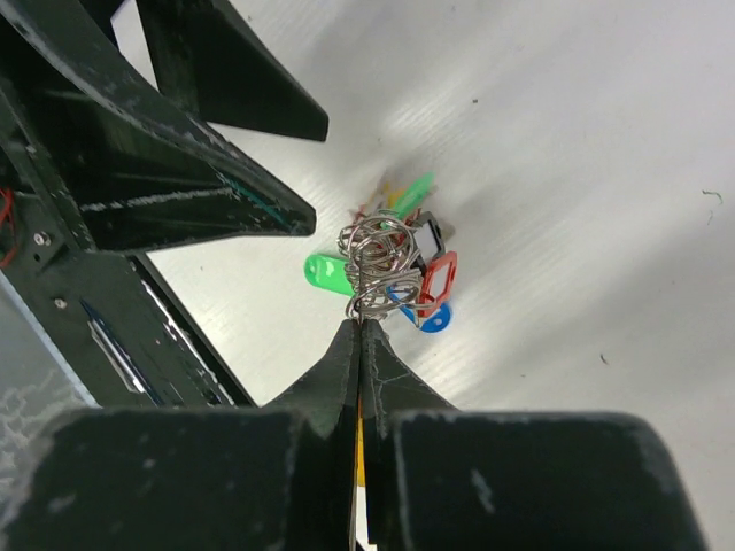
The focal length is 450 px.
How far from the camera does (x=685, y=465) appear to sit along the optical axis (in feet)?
0.818

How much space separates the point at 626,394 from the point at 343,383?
0.227 metres

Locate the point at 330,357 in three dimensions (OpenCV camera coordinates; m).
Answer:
(-0.009, 0.019, 0.107)

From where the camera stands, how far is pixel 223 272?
32.0 centimetres

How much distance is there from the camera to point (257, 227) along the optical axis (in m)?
0.172

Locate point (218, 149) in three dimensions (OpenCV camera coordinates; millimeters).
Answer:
(-48, -41, 143)

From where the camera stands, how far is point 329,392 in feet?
0.281

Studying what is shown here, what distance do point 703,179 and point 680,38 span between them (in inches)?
2.75

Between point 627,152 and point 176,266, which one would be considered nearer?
point 627,152

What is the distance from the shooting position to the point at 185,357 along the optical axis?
1.121 feet

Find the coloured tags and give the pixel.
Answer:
[431,281]

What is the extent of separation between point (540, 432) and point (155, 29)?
0.676 feet

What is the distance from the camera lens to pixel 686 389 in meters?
0.243

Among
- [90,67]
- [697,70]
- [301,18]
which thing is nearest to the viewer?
[90,67]

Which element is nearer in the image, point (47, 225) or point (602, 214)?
point (602, 214)

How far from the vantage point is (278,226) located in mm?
173

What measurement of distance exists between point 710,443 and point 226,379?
308 millimetres

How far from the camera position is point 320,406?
0.077 meters

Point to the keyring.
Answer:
(370,262)
